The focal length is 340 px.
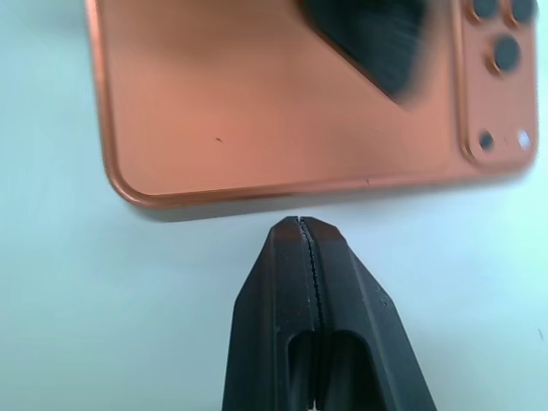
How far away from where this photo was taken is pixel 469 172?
146 mm

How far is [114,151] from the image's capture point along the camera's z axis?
4.46 inches

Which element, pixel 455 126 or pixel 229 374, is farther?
pixel 455 126

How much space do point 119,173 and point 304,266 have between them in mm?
76

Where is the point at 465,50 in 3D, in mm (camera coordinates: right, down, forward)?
(82, -65, 140)

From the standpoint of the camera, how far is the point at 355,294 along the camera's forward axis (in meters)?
0.064

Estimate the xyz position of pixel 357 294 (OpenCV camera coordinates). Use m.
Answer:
(0.017, 0.017, 0.064)

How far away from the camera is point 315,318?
59mm

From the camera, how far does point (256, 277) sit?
0.227 feet

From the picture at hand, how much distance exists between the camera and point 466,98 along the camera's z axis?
0.464 ft

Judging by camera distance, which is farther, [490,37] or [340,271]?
[490,37]

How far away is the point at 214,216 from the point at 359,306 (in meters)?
0.067

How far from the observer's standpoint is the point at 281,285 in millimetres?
65

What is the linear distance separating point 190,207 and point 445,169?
0.346 ft

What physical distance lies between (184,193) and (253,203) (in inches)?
0.95

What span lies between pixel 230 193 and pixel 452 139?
0.320ft

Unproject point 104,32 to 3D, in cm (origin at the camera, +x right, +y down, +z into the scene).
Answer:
(-5.5, -5.8, 11.2)

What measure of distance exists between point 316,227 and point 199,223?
49mm

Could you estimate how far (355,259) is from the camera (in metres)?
0.072

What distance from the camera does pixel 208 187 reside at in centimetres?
11.7

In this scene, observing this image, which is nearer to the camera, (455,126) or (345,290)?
(345,290)
